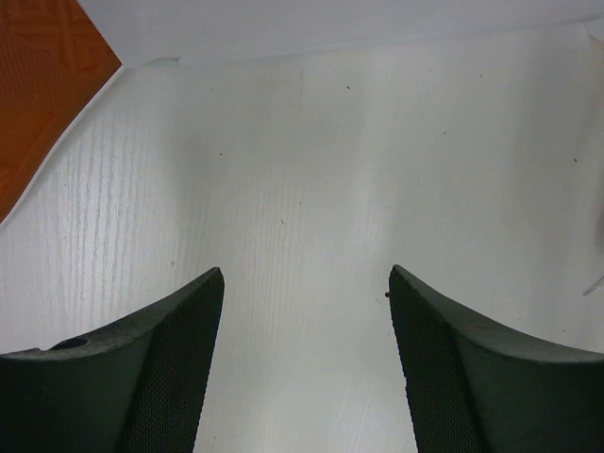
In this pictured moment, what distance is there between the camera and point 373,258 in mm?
321

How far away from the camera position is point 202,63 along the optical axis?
9.30 inches

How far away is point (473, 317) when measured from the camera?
9.3cm

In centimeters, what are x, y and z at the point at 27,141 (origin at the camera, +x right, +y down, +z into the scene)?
(-14.5, -4.5, 18.9)

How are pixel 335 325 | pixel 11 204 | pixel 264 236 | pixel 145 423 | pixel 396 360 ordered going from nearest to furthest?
pixel 145 423, pixel 11 204, pixel 264 236, pixel 335 325, pixel 396 360

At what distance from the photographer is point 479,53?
30.5 cm

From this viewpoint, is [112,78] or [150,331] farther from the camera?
[112,78]

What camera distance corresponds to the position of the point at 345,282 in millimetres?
317

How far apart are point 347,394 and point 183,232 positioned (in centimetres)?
22.0

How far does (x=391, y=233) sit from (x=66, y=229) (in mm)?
242

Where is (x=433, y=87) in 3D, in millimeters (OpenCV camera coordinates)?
(102, -114, 298)

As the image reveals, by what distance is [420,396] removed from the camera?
0.108 meters

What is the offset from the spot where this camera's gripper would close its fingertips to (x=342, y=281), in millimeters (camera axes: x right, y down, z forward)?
(31, 27, 166)

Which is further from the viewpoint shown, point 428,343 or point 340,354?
point 340,354

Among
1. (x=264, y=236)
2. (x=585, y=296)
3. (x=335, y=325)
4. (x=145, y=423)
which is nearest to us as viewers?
(x=145, y=423)

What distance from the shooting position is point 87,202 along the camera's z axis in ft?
0.767

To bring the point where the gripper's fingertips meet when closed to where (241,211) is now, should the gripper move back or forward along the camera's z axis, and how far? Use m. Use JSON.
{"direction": "forward", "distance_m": 0.121}

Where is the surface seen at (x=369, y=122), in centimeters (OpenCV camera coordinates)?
(4.8, -8.2, 28.7)

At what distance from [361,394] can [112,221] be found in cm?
27.1

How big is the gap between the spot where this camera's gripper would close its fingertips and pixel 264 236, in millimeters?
136

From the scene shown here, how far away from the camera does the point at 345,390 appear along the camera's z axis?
34.8 centimetres

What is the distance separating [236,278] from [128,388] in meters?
0.210

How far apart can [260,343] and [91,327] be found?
0.124 metres

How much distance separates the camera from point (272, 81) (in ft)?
0.834

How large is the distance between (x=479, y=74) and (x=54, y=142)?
1.040 ft

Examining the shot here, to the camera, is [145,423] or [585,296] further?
[585,296]

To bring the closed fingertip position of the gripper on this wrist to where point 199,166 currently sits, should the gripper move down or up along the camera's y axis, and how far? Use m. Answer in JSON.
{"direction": "up", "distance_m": 0.061}
